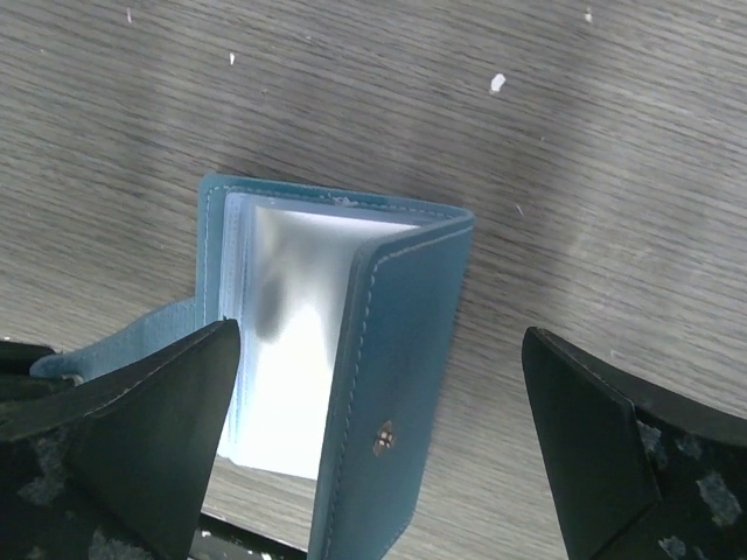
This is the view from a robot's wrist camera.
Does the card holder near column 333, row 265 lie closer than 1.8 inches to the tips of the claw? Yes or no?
Yes
